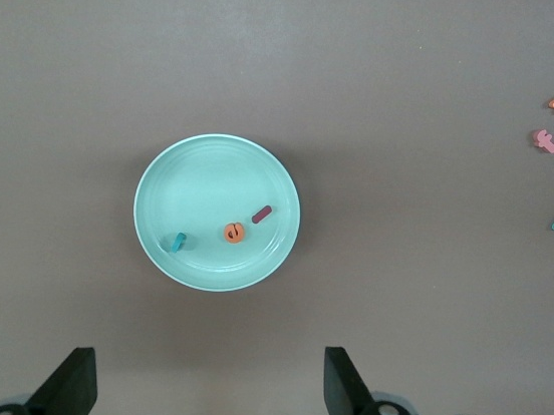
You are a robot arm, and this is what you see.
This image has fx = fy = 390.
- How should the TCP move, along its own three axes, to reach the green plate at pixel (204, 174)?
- The gripper should go 2.8 cm to the left, 7.6 cm up and 31.2 cm forward.
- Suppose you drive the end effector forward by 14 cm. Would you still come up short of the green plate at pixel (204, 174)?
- Yes.
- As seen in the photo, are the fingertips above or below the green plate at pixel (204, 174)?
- The fingertips appear below the green plate at pixel (204, 174) in the photo.
